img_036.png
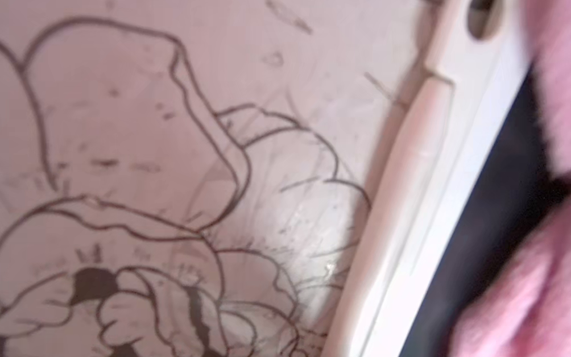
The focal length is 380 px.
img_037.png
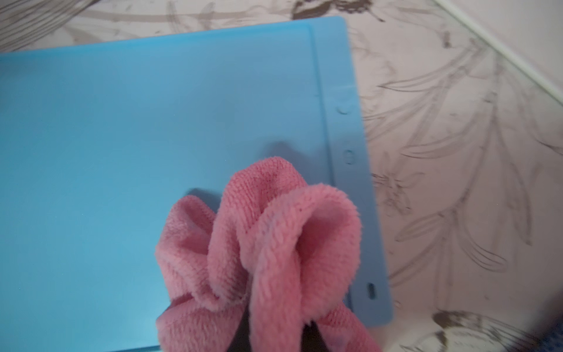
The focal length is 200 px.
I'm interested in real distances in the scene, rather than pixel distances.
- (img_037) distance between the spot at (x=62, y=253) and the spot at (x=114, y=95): 4.0 inches.
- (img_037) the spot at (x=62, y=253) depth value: 4.9 inches.
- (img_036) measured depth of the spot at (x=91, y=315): 2.5 inches.
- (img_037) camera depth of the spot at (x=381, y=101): 5.4 inches.
